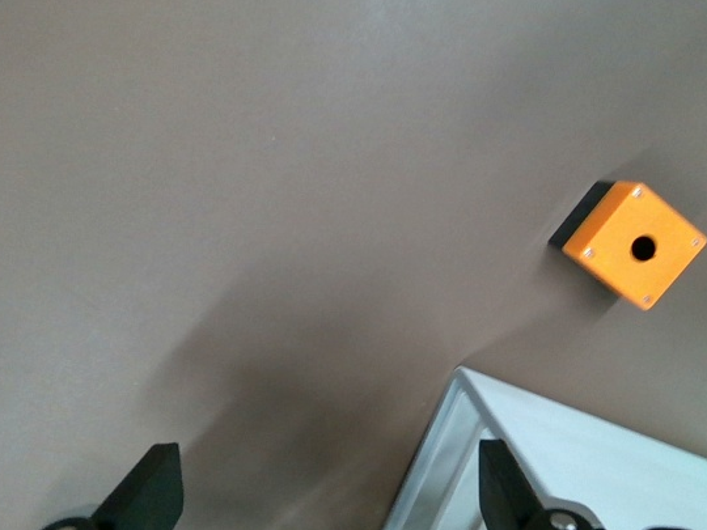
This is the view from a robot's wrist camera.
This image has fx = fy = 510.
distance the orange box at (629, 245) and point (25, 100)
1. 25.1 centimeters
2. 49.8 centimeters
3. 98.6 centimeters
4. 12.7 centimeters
2
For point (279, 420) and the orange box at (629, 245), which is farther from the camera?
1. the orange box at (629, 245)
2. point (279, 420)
2
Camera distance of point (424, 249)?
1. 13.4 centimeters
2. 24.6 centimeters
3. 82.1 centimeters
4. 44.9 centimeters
4
